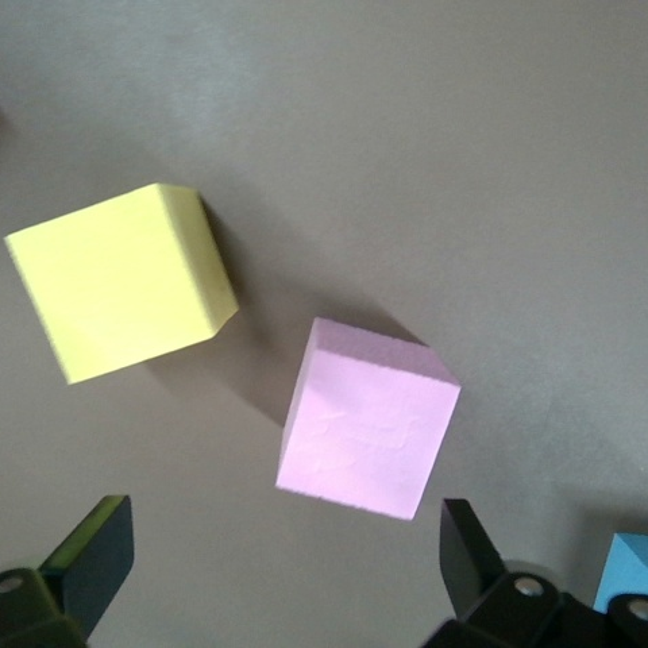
(1) The pink block at pixel column 375, row 397, left or right of the fingertips, and how much?
Solution: 3.3 centimeters right.
(2) How big is the sideways gap from the hand to the yellow foam cube at pixel column 123, row 276, and which way?
Solution: 6.2 centimeters left.
(3) From the fingertips, how far forward (along the gripper axis) is the pink block at pixel column 375, row 397?
Solution: 4.6 centimeters.
(4) In the wrist image, what vertical offset does the pink block at pixel column 375, row 397 have from the end effector's pointing axis?
Solution: 3.1 centimeters up.
(5) What vertical jog, in the gripper's own frame, puts the fingertips in line with the yellow foam cube at pixel column 123, row 276?
Solution: 7.9 centimeters up.
